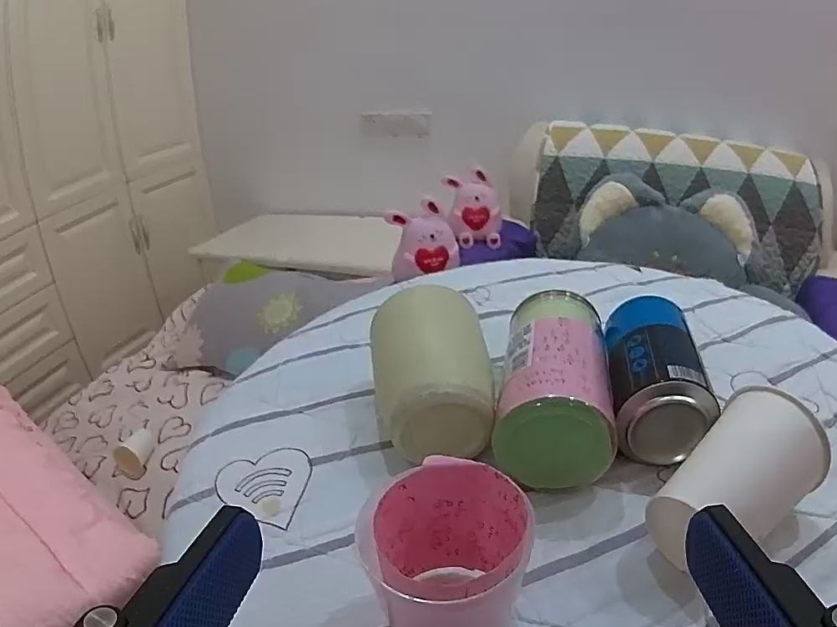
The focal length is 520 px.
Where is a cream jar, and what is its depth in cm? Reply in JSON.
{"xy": [432, 381], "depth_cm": 27.8}
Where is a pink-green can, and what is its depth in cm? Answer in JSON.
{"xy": [553, 398], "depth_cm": 25.3}
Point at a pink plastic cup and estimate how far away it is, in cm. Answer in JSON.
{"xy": [446, 564], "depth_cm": 23.1}
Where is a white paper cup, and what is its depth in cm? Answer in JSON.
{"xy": [741, 473], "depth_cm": 20.5}
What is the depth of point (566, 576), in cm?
23.0
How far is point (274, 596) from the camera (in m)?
0.219
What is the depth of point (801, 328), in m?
0.421
